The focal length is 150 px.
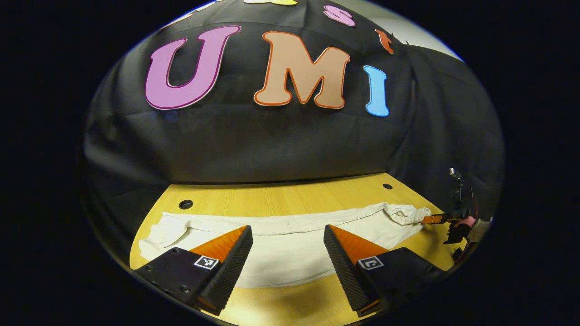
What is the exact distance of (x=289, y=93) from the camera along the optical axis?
0.36m

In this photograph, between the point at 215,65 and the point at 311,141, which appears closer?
the point at 215,65

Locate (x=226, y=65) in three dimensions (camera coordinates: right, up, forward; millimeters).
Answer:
(-163, 298, 264)

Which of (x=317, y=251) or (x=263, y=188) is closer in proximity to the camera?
(x=317, y=251)

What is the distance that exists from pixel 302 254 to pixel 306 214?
136 millimetres

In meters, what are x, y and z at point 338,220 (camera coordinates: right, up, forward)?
(0.136, -0.167, 0.352)

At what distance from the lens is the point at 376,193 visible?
0.49m

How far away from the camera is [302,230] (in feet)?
1.07

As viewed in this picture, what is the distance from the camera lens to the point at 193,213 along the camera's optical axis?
0.34 metres

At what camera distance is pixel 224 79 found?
287 mm

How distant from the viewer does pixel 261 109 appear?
0.37m

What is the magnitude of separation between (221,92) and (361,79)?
1.497 feet

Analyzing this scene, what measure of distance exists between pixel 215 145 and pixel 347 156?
0.47 m

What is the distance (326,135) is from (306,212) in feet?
0.93

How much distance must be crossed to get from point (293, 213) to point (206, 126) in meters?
0.38

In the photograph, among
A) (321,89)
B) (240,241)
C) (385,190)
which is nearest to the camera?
(240,241)

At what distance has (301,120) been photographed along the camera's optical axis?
0.41m

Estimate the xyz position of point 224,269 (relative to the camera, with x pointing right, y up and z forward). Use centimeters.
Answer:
(-4.0, -7.4, 6.2)

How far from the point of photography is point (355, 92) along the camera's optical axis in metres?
0.40

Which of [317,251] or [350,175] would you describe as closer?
[317,251]

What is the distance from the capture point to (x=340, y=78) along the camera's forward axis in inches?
14.13

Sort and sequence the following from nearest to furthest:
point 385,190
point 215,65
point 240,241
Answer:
1. point 240,241
2. point 215,65
3. point 385,190

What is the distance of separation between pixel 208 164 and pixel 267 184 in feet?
0.74
